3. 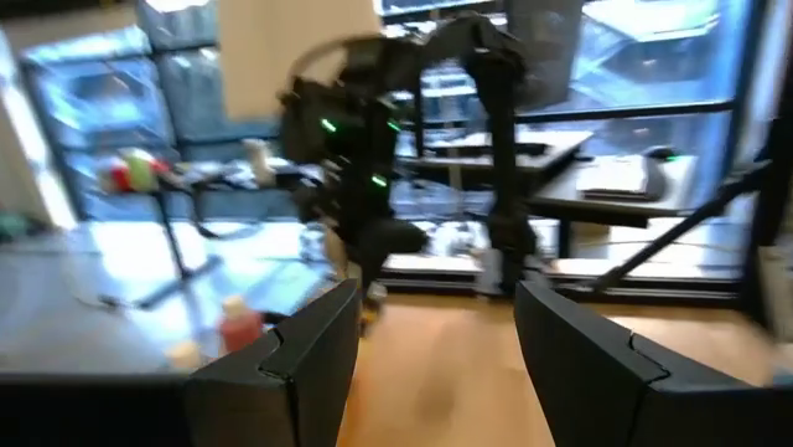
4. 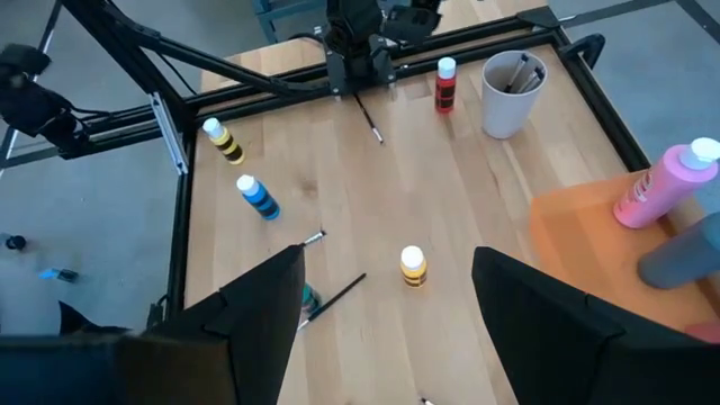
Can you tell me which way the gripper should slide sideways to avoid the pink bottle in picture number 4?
left
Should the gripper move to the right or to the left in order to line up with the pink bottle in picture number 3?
left
